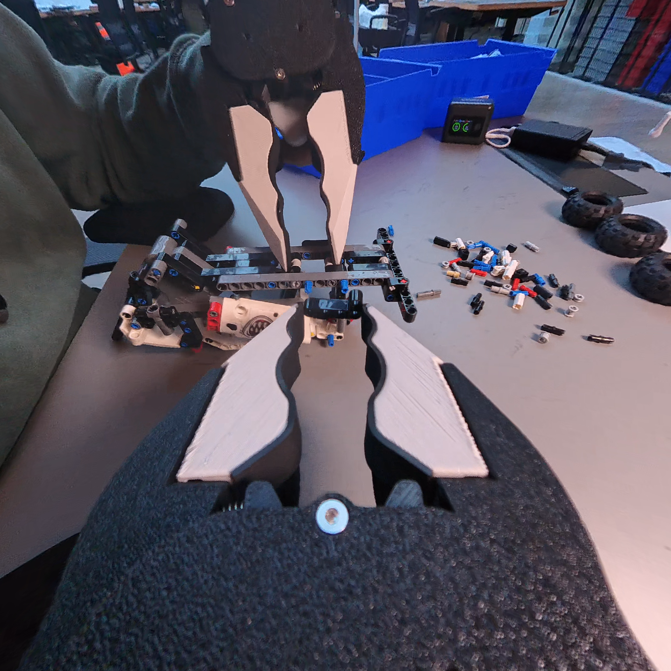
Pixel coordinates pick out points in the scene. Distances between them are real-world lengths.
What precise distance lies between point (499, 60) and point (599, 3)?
556.2cm

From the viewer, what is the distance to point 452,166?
464 mm

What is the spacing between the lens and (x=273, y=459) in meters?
0.068

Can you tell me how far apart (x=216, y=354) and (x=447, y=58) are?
0.872 meters

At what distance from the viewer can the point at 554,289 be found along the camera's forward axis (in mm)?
272

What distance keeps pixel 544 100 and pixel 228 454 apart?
188.54 inches

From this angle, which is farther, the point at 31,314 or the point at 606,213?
the point at 606,213

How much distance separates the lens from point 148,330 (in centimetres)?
20.6

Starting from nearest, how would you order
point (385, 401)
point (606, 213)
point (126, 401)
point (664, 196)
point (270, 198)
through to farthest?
point (385, 401) < point (270, 198) < point (126, 401) < point (606, 213) < point (664, 196)

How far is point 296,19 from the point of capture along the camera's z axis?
0.158m

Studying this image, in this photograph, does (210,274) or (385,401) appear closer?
(385,401)

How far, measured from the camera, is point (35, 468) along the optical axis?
0.181 meters

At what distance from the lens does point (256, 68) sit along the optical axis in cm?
16.3

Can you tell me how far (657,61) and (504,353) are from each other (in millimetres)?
5374

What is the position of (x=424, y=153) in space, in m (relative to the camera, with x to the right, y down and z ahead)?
(0.159, -0.324, 0.501)

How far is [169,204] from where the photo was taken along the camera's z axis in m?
0.368

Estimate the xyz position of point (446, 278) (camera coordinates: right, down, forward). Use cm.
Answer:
(11.4, -5.8, 28.8)
